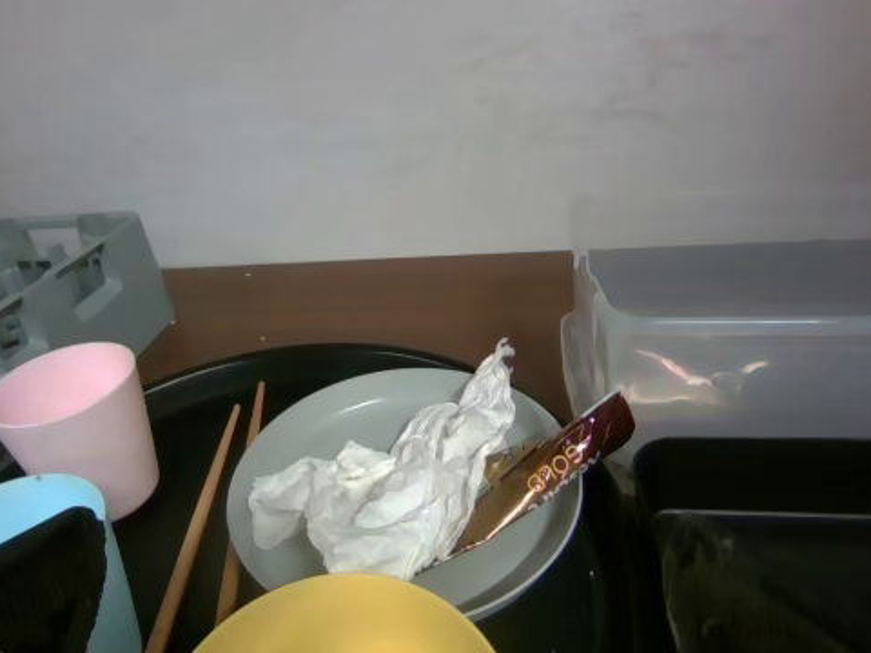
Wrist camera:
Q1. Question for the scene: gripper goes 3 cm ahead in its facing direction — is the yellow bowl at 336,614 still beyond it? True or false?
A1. True.

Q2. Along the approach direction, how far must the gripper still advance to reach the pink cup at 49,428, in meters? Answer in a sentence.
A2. The approach depth from the fingertips to the pink cup at 49,428 is about 0.162 m.

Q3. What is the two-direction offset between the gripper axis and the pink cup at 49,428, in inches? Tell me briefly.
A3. Move 6.3 in left and 3.6 in down.

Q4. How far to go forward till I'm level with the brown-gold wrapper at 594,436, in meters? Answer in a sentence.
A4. In the pointing direction, the distance still to close between the jaws and the brown-gold wrapper at 594,436 is 0.156 m.

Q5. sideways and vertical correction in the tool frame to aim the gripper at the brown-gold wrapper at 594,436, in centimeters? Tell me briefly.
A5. It's 9.8 cm right and 8.9 cm down.

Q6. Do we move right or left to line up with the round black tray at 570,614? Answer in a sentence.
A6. Relative to my fingers, the round black tray at 570,614 is on my right.

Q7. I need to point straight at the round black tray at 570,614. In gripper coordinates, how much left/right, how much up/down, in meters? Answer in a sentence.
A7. It's 0.082 m right and 0.149 m down in the gripper's frame.

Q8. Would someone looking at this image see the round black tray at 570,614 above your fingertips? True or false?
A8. False.

